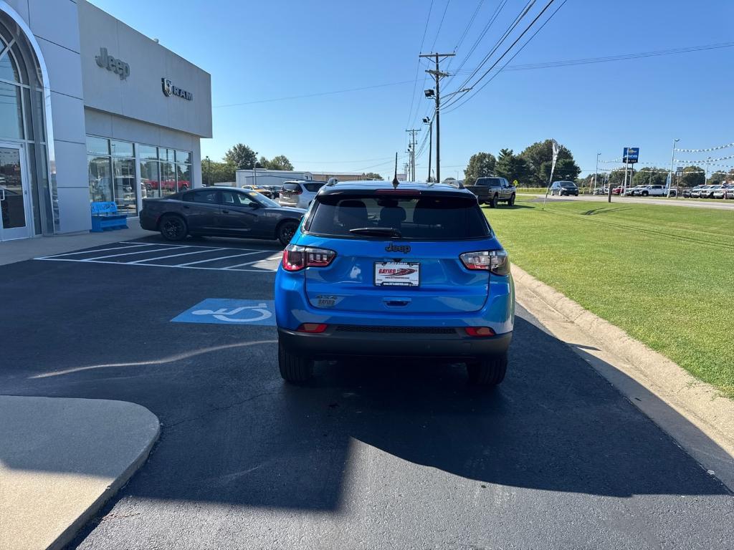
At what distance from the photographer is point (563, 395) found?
178 inches

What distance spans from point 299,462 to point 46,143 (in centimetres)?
1499

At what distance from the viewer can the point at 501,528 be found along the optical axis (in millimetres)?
2736

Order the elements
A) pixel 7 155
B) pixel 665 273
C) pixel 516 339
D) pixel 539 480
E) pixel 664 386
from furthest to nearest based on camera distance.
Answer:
pixel 7 155
pixel 665 273
pixel 516 339
pixel 664 386
pixel 539 480

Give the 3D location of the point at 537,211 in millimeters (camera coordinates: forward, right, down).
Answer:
(26641, 8717, -3248)

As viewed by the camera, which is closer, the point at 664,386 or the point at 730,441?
the point at 730,441

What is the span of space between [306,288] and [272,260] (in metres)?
8.10

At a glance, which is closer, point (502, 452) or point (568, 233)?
point (502, 452)

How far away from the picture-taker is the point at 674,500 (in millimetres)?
3016

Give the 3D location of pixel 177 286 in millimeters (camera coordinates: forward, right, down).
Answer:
(8617, -3140, 196)

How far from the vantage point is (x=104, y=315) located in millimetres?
6738

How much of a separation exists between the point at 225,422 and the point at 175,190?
24.2 meters

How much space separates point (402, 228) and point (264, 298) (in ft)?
14.4

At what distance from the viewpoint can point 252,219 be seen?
1416cm

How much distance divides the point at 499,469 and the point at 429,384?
56.7 inches

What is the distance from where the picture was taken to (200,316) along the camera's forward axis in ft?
22.3

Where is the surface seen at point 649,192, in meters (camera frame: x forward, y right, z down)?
(65.81, 35.77, -10.47)

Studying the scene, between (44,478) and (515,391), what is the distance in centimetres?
354

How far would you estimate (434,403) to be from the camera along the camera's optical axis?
4289 mm

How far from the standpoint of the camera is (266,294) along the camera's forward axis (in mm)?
8102

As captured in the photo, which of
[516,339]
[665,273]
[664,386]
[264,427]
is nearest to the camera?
[264,427]

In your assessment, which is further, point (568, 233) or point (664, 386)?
point (568, 233)

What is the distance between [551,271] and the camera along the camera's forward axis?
9586 mm
